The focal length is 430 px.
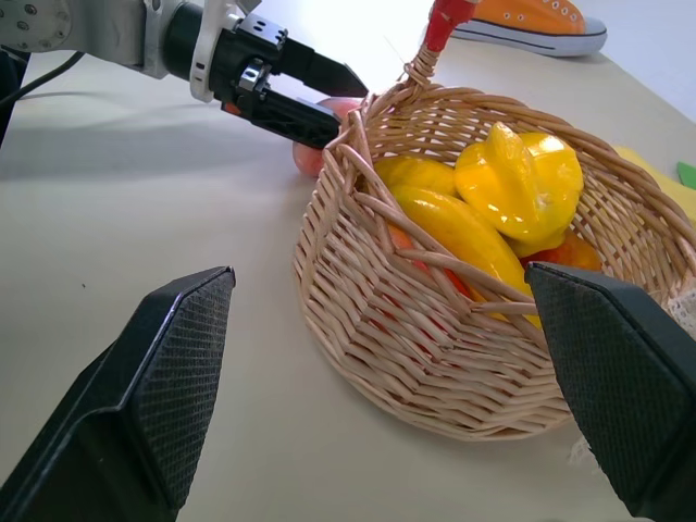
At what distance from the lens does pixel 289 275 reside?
0.901ft

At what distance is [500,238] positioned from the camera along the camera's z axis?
0.760 feet

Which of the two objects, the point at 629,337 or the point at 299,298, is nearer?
the point at 629,337

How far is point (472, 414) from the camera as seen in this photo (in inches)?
7.63

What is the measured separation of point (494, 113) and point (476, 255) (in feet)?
0.385

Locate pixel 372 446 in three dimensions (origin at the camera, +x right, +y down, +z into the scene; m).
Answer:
(0.015, 0.092, 0.210)

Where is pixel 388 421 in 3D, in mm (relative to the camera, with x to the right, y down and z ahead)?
(24, 84, 220)

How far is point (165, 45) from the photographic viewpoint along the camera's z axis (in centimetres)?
27.5

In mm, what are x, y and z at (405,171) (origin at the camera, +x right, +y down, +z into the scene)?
(39, -55, 270)

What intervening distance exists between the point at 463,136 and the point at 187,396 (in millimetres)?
265

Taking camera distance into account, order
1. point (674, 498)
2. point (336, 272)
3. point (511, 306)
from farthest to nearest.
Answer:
1. point (336, 272)
2. point (511, 306)
3. point (674, 498)

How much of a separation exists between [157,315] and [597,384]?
7.5 centimetres

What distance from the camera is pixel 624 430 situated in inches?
2.63

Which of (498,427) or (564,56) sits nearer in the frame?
(498,427)

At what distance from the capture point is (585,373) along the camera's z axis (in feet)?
0.253

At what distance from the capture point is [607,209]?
0.269 m

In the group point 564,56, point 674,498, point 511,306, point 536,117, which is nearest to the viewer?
point 674,498

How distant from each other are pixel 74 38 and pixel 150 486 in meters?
0.300

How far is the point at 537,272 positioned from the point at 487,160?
0.172m

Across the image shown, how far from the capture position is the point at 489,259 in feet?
0.715

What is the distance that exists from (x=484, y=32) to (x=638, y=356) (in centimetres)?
69.2

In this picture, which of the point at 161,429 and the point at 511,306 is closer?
the point at 161,429

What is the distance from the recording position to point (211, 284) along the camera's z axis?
8.6cm
